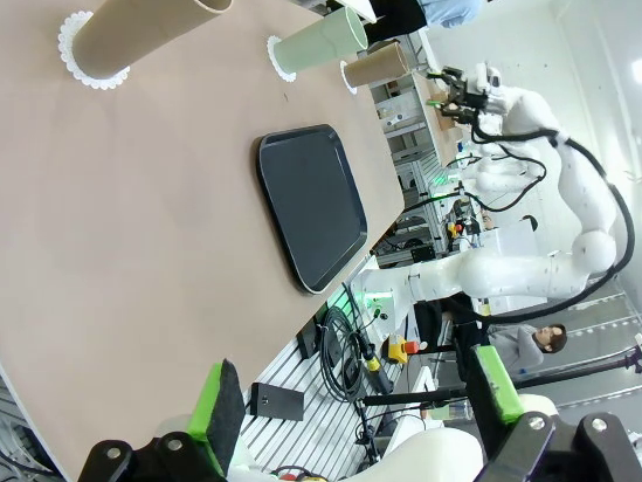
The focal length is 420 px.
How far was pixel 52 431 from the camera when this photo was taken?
264 millimetres

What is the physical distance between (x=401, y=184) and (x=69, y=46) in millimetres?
2393

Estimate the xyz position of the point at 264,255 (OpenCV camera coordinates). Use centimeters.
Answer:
(-7.8, 2.0, 58.5)

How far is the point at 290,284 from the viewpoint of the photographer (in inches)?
24.61

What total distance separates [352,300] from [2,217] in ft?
3.117

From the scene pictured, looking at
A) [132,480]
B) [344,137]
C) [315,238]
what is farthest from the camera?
[344,137]

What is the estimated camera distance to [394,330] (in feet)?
4.019

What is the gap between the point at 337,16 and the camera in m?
0.650

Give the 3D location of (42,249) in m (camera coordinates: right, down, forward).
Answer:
(-0.230, 0.008, 0.296)

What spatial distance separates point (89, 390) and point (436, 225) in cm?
242.3

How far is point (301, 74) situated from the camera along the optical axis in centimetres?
81.2

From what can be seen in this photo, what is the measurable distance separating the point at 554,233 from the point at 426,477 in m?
5.186

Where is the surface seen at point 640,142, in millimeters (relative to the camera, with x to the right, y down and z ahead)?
(2891, -888, 2970)

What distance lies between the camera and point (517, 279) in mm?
994

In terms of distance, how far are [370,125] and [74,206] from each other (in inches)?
36.84

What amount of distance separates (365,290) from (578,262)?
594 millimetres

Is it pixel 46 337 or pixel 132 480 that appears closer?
pixel 132 480

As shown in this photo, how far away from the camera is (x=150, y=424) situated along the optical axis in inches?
13.93

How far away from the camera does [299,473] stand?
0.760 metres

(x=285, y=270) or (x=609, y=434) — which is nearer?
(x=609, y=434)

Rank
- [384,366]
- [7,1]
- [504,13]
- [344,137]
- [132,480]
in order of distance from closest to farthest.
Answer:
[132,480], [7,1], [344,137], [384,366], [504,13]

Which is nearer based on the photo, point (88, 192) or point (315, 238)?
point (88, 192)

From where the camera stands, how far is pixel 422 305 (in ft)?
8.540
